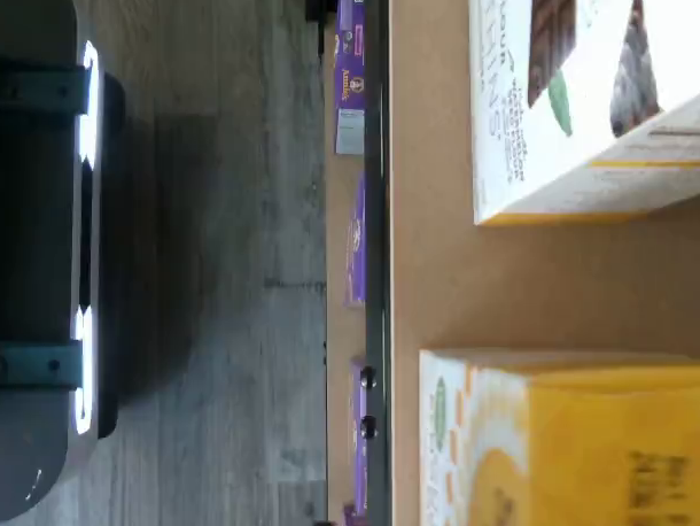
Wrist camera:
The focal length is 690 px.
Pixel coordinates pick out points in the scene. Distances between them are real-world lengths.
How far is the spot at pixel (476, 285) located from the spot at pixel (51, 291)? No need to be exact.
The distance separating the spot at pixel (476, 285) and the spot at pixel (51, 291) is roughly 19 in.

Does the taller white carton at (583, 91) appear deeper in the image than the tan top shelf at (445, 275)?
No

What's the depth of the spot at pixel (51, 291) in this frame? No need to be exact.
Along the camera's viewing axis, the spot at pixel (51, 291) is 24 in out.

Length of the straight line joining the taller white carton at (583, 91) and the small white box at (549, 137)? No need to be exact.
The taller white carton at (583, 91) and the small white box at (549, 137) are 1 in apart.

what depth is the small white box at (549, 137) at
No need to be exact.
The camera depth at the small white box at (549, 137) is 7 in.

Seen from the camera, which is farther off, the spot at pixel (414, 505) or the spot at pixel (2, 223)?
Between the spot at pixel (414, 505) and the spot at pixel (2, 223), the more distant from the lens is the spot at pixel (2, 223).

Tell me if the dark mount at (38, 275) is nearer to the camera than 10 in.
No

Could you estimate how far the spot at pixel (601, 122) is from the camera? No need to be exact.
The depth of the spot at pixel (601, 122) is 5 in.

